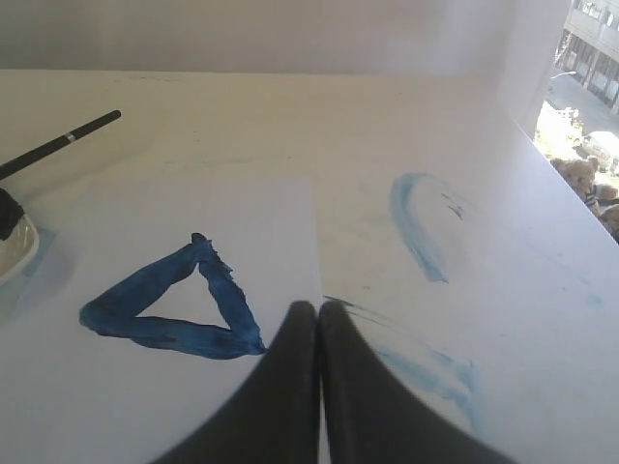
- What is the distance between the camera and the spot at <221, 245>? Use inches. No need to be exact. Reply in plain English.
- The spot at <221, 245> lies at roughly 15 inches from the camera.
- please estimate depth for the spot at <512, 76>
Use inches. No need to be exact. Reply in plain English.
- From where the picture was taken, the spot at <512, 76> is about 31 inches away.
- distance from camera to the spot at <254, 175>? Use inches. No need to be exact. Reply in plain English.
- Looking through the camera, the spot at <254, 175> is about 19 inches away.
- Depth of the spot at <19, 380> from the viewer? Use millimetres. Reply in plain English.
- The estimated depth of the spot at <19, 380> from the camera is 287 millimetres.
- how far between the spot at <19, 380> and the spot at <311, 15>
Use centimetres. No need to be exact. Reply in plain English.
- The spot at <19, 380> and the spot at <311, 15> sit about 63 centimetres from each other.
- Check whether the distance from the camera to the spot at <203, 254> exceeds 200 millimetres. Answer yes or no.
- yes
